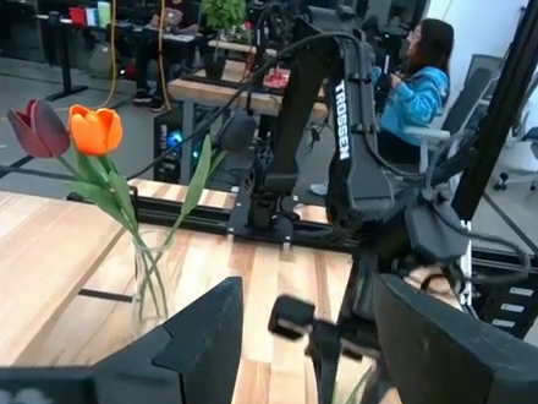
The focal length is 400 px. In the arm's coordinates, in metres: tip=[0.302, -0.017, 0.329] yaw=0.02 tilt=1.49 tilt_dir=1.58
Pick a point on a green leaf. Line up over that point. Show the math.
Green leaf: at (91, 191)
Going straight down, the gripper lands: below the image
Offset right in the image: about -0.175 m
Offset up in the image: about 0.261 m
Image right, in the arm's axes = (cos(yaw), sin(yaw)) = (cos(0.02), sin(0.02)) = (1.000, 0.020)
Image up, in the arm's axes = (-sin(yaw), cos(yaw)) = (-0.020, 1.000)
Move = offset right * image right + offset up * image up = -0.175 * (1.000, 0.020) + 0.261 * (-0.020, 1.000) = (-0.180, 0.258) m
New position = tip + move = (0.302, -0.017) + (-0.180, 0.258) = (0.122, 0.241) m
Length of the move = sqrt((-0.180)^2 + 0.258^2) = 0.315 m
Already lined up (within 0.02 m)? 0.315 >= 0.02, so no
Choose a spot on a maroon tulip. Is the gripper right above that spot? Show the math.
Maroon tulip: at (38, 127)
Going straight down, the gripper lands: below the image
Offset right in the image: about -0.200 m
Offset up in the image: about 0.225 m
Image right, in the arm's axes = (cos(yaw), sin(yaw)) = (cos(0.02), sin(0.02)) = (1.000, 0.020)
Image up, in the arm's axes = (-sin(yaw), cos(yaw)) = (-0.020, 1.000)
Move = offset right * image right + offset up * image up = -0.200 * (1.000, 0.020) + 0.225 * (-0.020, 1.000) = (-0.205, 0.221) m
New position = tip + move = (0.302, -0.017) + (-0.205, 0.221) = (0.097, 0.204) m
Length of the move = sqrt((-0.205)^2 + 0.221^2) = 0.301 m
Lined up (within 0.02 m)? 0.301 >= 0.02, so no
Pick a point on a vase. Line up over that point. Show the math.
Vase: at (153, 277)
Going straight down, the gripper lands: below the image
Offset right in the image: about -0.133 m
Offset up in the image: about 0.340 m
Image right, in the arm's axes = (cos(yaw), sin(yaw)) = (cos(0.02), sin(0.02)) = (1.000, 0.020)
Image up, in the arm's axes = (-sin(yaw), cos(yaw)) = (-0.020, 1.000)
Move = offset right * image right + offset up * image up = -0.133 * (1.000, 0.020) + 0.340 * (-0.020, 1.000) = (-0.140, 0.337) m
New position = tip + move = (0.302, -0.017) + (-0.140, 0.337) = (0.162, 0.320) m
Length of the move = sqrt((-0.140)^2 + 0.337^2) = 0.365 m
Already lined up (within 0.02 m)? 0.365 >= 0.02, so no
